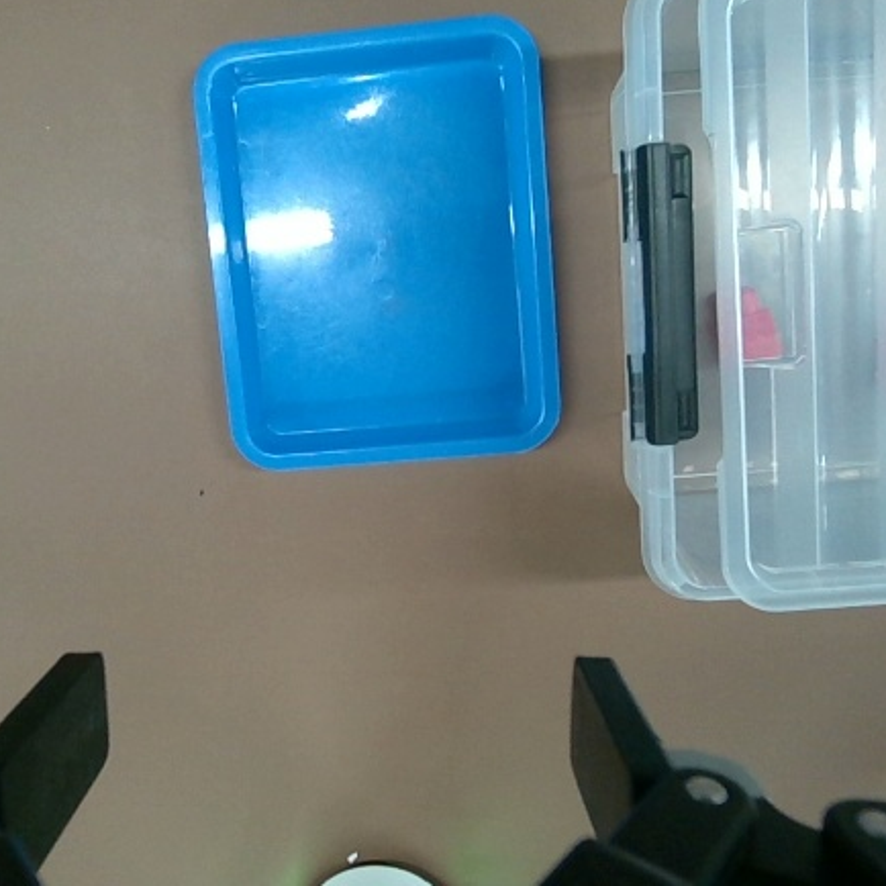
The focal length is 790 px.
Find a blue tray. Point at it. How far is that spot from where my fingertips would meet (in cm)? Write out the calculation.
Where the fingertips would meet: at (338, 703), depth ≈ 16.4 cm
Blue tray: at (374, 156), depth ≈ 63.2 cm
Ahead = object depth − fingertip depth = 63.2 − 16.4 = 46.8 cm
Right of the fingertips ≈ -0.1 cm
Down from the fingertips ≈ -26.1 cm
Straight-line distance = √(ahead² + right² + down²) = √(46.8² + (-0.1)² + (-26.1)²) = 53.6 cm
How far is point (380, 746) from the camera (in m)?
0.71
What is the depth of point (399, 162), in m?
0.63
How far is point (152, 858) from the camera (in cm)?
73.4
